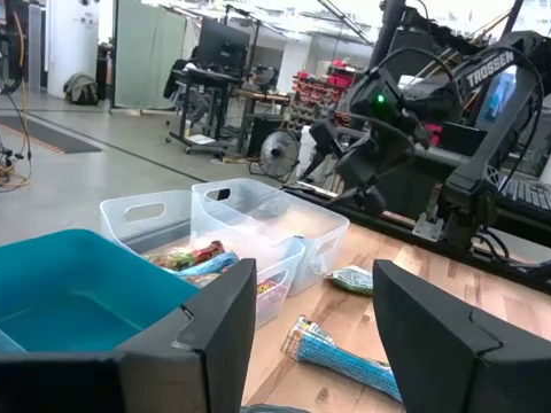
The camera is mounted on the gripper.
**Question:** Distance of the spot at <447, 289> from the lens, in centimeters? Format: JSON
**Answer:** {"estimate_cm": 62.0}

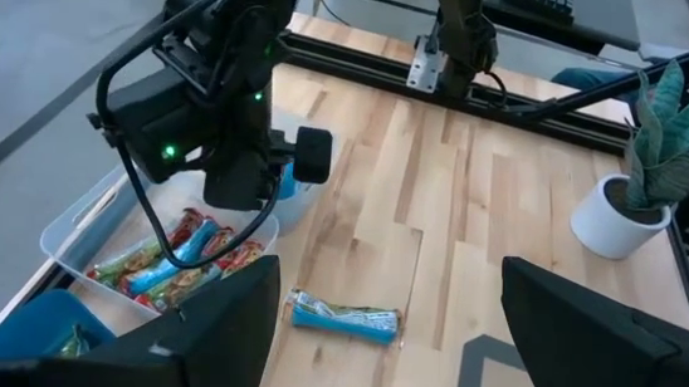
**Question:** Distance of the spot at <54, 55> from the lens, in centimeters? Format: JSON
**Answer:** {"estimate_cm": 224.2}

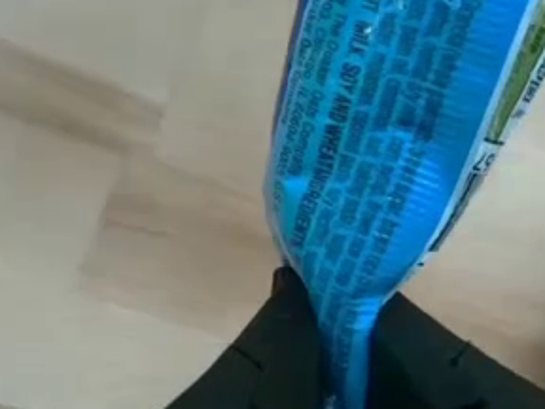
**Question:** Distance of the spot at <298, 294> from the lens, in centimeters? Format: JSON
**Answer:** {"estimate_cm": 9.3}

